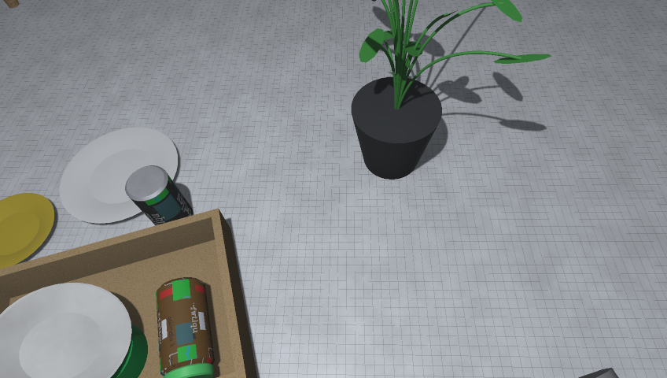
Q: What depth would a depth sensor at the camera report for the spot at pixel <433, 104>?
A: about 25.8 inches
Q: I want to know how far the plate at <64, 333> is from the spot at pixel <627, 320>.
A: about 31.5 inches
Q: The spot at pixel <342, 127> is it farther from camera than the plate at <64, 333>? Reply YES or NO.
A: YES
Q: What's the camera's distance to the spot at pixel <34, 296>?
A: about 21.4 inches
